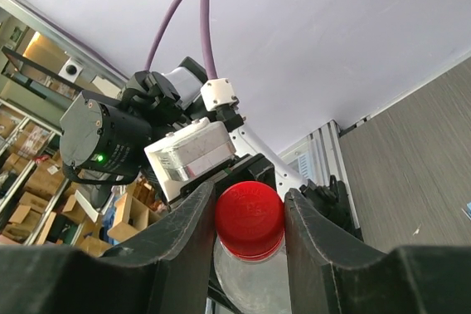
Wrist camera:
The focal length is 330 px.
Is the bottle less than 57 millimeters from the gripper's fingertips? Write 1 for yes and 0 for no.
1
